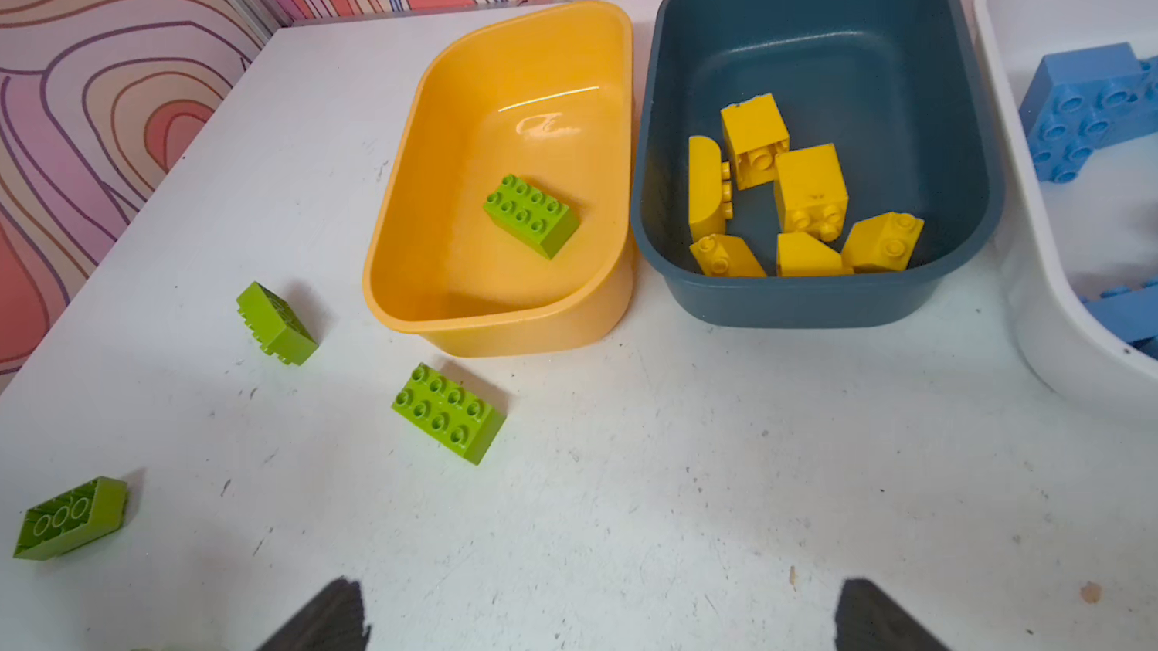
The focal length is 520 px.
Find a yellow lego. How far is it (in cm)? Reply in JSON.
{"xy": [753, 123], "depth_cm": 31.8}
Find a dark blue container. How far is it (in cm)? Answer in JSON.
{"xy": [825, 19], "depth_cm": 36.3}
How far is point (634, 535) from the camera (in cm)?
26.2
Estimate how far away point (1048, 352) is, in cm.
21.7
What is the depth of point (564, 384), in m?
0.313
